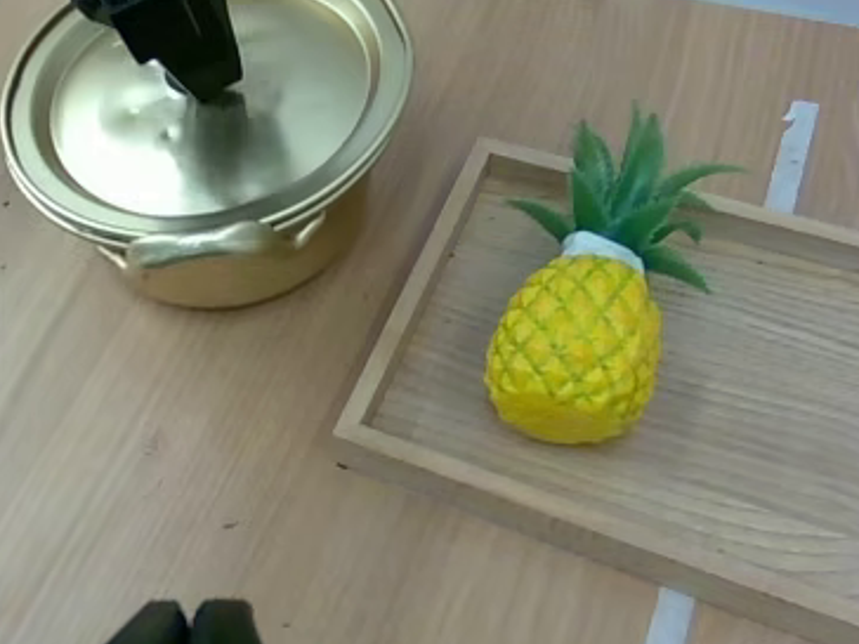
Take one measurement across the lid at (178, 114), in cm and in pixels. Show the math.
Actual size ≈ 16.7 cm
Edge pixels: (18, 179), (401, 25)
Size in pixels = √((401 - 18)² + (179 - 25)²) = 413 px
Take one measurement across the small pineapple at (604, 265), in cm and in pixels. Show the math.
Actual size ≈ 12.7 cm
Edge pixels: (559, 441), (642, 119)
Size in pixels = √((642 - 559)² + (441 - 119)²) = 333 px
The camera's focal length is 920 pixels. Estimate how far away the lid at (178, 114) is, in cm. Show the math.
Distance = focal length × actual size / size in pixels = 920 × 16.7 / 413 = 37.2 cm
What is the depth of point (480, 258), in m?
0.394
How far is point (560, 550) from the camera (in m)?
0.335
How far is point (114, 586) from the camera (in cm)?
35.0
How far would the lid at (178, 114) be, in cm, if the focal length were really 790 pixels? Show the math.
Distance = focal length × actual size / size in pixels = 790 × 16.7 / 413 = 31.9 cm
